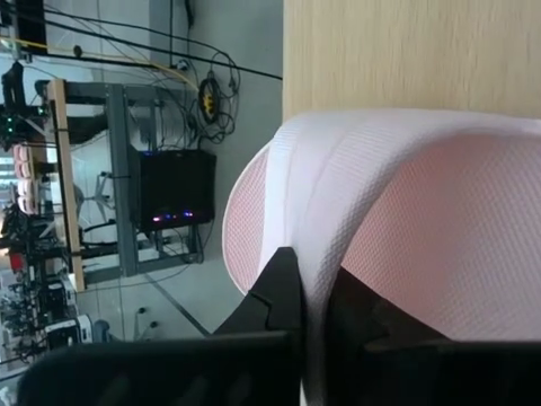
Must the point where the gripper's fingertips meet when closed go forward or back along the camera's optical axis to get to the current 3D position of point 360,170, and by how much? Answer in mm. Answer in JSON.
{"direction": "back", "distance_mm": 28}

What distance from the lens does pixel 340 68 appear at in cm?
15.8

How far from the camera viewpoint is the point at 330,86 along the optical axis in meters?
0.17

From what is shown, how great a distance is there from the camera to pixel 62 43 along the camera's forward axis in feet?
7.13

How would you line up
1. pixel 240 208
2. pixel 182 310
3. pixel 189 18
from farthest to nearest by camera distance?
pixel 182 310
pixel 189 18
pixel 240 208

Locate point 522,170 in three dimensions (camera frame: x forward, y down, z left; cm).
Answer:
(11.1, -1.0, -7.8)

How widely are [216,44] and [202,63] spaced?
0.655 ft

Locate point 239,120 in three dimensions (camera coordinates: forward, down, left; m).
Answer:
(2.097, -0.474, 0.177)

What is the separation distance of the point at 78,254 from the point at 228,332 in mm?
2404

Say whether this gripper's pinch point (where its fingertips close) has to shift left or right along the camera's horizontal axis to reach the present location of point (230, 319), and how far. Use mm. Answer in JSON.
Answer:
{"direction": "left", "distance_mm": 19}

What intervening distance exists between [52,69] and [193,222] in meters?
1.29

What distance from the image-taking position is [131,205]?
7.309 feet

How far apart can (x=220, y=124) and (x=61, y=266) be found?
1.47 meters

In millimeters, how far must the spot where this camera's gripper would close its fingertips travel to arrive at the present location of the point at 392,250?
44

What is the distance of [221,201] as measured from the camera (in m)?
2.37

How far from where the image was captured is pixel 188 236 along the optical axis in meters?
2.63

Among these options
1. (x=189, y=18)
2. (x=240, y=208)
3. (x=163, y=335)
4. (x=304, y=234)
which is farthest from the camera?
(x=163, y=335)

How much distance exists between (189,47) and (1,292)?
3886 millimetres

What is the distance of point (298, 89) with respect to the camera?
0.606 feet

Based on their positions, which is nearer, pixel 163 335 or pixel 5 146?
pixel 5 146

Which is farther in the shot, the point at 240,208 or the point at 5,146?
the point at 5,146

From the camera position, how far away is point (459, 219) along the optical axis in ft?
0.41

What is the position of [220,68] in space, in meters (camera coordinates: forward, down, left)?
(2.196, -0.808, 0.300)

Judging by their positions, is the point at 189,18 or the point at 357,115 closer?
the point at 357,115

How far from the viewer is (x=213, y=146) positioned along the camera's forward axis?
7.774ft

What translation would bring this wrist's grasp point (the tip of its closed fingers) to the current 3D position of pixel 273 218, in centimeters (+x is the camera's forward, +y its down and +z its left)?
(2.2, -1.5, 1.1)

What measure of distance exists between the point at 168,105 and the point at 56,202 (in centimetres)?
94.1
